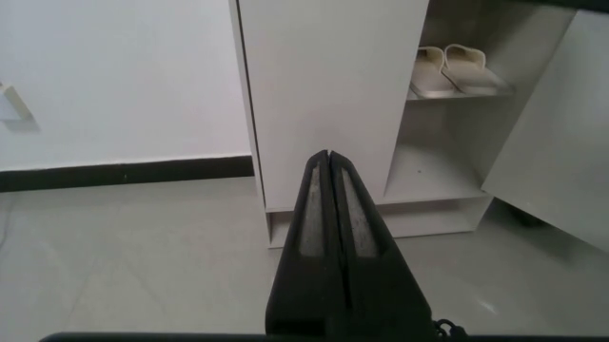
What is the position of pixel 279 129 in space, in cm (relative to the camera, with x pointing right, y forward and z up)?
(-3.7, 47.7, 6.9)

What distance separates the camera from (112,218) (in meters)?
0.779

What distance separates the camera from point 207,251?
710 mm

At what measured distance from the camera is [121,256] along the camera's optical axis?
2.306ft

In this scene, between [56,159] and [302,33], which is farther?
[56,159]

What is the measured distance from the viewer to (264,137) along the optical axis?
0.481 m

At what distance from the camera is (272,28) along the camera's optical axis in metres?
0.378

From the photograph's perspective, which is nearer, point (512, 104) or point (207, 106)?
point (512, 104)

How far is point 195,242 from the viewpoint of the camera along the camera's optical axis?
28.63 inches

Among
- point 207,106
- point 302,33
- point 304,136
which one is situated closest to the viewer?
point 302,33

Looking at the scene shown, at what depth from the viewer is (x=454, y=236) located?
738 millimetres

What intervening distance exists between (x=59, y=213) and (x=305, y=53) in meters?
0.778

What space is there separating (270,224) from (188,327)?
0.258 metres

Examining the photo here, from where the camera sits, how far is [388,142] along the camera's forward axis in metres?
0.525

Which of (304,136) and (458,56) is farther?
(458,56)

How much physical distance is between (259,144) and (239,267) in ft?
1.060

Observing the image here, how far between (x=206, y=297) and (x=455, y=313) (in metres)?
0.495

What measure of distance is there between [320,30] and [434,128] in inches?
21.30

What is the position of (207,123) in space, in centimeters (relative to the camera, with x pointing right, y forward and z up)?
(-23.4, 76.7, 12.8)

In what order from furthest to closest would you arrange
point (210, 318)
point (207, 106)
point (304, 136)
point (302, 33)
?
point (207, 106), point (210, 318), point (304, 136), point (302, 33)

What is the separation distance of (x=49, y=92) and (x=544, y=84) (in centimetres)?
95.5

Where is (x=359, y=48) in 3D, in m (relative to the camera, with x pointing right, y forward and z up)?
(0.073, 0.410, 0.166)

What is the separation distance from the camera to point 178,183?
859 mm
